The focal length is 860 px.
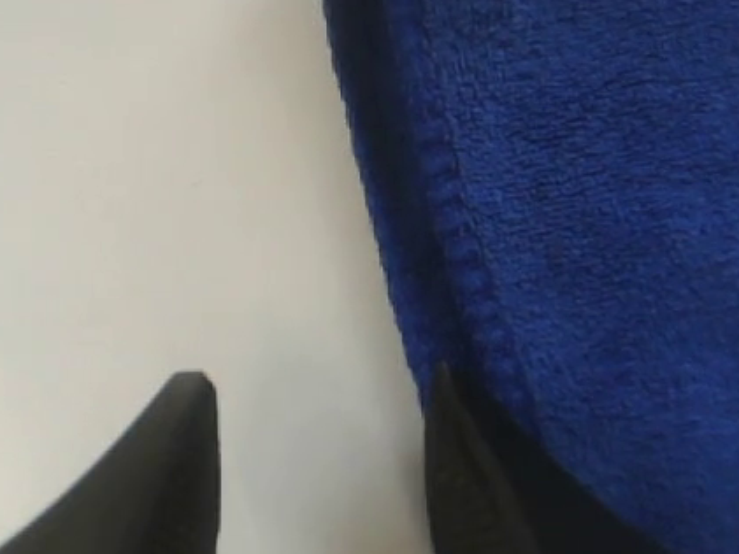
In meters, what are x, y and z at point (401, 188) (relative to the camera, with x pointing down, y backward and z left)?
(-0.015, -0.142, -0.005)

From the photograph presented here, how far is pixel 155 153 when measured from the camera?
154 millimetres

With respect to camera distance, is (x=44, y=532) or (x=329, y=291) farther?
(x=329, y=291)

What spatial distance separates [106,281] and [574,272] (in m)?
0.079

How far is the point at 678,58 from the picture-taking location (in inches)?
5.63

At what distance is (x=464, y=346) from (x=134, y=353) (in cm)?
5.7

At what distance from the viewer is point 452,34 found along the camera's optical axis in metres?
0.136

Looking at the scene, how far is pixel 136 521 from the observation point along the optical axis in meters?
0.092

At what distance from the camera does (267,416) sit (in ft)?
0.478

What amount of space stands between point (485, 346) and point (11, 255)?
0.279 feet

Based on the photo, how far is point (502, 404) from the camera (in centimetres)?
10.6

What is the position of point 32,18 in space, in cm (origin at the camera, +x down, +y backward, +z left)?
(-5.0, -16.0, 6.5)

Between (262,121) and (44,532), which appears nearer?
(44,532)

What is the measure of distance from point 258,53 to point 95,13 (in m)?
0.033

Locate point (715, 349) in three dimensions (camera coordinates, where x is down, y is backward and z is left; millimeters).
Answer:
(11, -136, -51)

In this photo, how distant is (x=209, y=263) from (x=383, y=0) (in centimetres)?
5.4

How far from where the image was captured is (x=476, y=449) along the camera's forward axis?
0.108 metres

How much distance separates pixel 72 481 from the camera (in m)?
0.088

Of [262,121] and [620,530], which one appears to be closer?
[620,530]

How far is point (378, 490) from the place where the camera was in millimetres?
143
